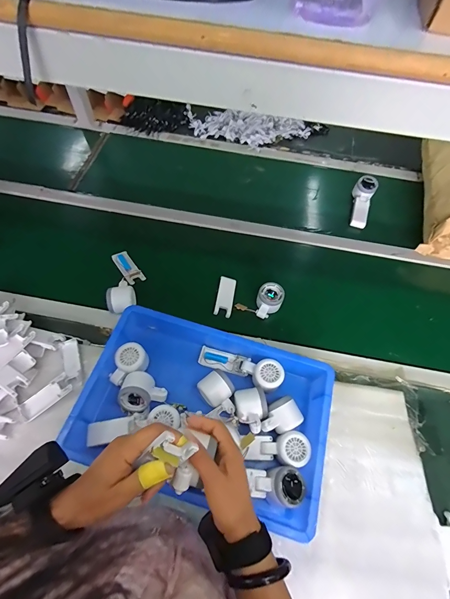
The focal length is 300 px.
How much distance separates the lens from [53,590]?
239 millimetres

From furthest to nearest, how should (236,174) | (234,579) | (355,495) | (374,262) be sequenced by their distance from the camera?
(236,174) → (374,262) → (355,495) → (234,579)

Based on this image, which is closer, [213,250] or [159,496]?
[159,496]

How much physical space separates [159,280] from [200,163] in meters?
0.451

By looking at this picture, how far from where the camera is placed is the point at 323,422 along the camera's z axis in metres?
0.537

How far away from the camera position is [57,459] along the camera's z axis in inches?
12.37

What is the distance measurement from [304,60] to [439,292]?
746 millimetres

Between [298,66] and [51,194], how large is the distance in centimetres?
83.8

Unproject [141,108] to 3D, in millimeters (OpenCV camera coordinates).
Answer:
(-284, -650, 1029)

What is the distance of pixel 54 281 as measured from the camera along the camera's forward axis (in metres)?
0.997

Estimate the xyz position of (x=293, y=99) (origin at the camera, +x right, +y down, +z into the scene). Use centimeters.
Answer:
(5.8, -16.8, 25.3)

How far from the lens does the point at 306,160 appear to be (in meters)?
1.004

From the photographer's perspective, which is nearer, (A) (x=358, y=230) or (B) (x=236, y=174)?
(A) (x=358, y=230)

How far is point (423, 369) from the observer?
663 mm

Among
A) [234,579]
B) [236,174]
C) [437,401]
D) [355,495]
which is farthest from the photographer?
[236,174]

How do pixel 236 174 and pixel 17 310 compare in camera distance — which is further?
pixel 236 174

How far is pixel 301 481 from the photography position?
506 mm

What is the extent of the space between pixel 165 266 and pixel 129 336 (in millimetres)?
255

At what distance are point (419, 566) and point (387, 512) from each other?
0.263ft

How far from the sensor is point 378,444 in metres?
0.575

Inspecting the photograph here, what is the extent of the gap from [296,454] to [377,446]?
173 mm

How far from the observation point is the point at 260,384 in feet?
1.910

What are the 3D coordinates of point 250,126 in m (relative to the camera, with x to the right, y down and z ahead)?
(0.086, -0.574, 1.005)
